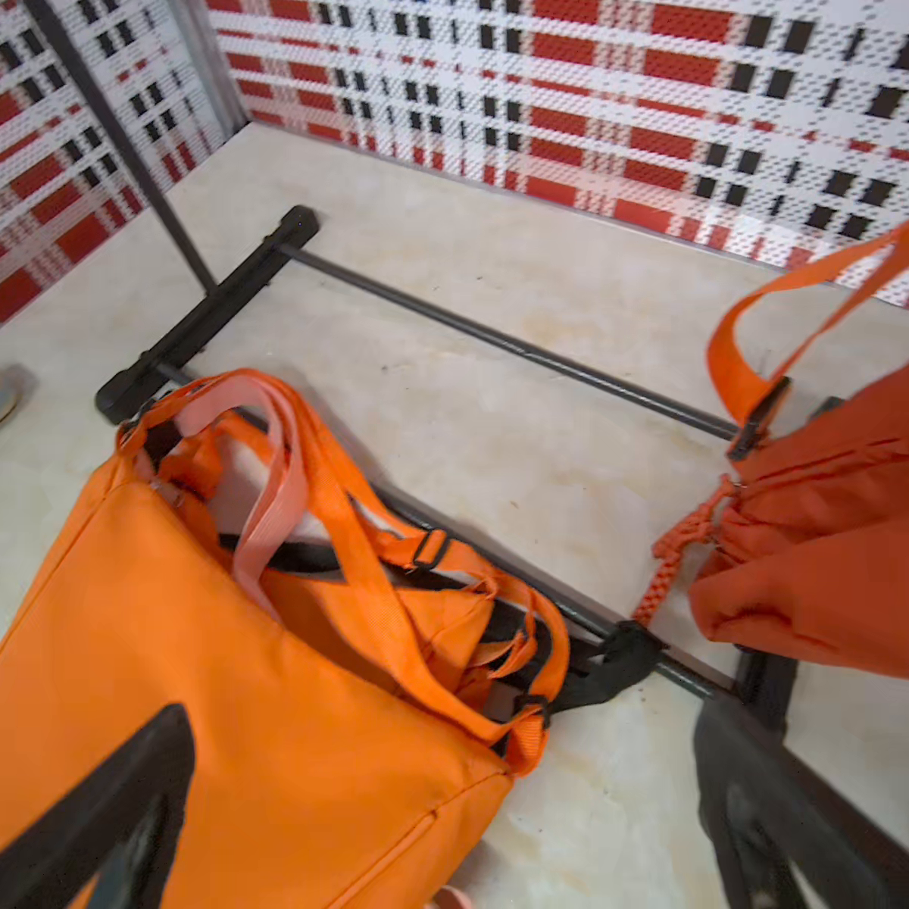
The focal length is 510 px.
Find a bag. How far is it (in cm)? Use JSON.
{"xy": [330, 679], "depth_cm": 29.4}
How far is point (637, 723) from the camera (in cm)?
32.9
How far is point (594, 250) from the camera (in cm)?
55.3
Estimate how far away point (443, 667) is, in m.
0.317
